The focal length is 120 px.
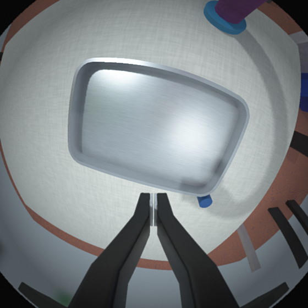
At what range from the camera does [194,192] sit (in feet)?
0.736

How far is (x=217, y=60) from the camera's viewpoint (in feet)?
0.476

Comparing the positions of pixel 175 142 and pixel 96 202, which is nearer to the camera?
pixel 175 142

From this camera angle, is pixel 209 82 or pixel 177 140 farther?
pixel 177 140

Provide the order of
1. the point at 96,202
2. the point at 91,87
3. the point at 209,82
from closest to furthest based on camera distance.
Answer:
1. the point at 209,82
2. the point at 91,87
3. the point at 96,202

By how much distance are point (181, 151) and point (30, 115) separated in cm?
43.5

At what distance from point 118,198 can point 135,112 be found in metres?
0.214

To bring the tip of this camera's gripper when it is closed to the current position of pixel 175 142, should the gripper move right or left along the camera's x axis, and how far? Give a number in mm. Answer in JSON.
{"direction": "right", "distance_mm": 38}

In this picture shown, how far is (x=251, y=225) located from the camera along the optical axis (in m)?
1.476

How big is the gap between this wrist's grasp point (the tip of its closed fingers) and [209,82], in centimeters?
17.4

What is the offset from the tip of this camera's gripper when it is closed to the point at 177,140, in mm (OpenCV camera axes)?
(42, -66, 114)

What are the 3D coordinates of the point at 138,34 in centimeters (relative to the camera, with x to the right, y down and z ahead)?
(-2.8, -21.2, 13.6)

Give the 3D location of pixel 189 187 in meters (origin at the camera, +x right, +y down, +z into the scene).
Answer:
(0.075, 0.070, 0.235)

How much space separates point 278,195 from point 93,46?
8.603 feet

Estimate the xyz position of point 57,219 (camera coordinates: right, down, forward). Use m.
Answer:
(-0.497, 0.336, 0.414)

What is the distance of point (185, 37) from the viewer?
133mm

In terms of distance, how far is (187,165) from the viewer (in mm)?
227

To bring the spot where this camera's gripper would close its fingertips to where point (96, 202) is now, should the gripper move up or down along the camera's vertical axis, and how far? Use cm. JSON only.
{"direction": "down", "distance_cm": 9.9}

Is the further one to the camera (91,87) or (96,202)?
(96,202)

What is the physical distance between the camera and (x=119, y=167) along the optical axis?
9.27 inches

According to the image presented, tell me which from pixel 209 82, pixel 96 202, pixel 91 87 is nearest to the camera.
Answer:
pixel 209 82

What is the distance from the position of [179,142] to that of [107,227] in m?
0.383

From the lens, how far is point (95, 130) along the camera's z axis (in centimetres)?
21.2

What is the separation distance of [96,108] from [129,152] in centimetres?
10.7

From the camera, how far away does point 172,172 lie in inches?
9.26

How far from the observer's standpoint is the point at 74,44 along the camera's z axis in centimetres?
13.9

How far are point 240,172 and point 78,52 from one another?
1.453 feet
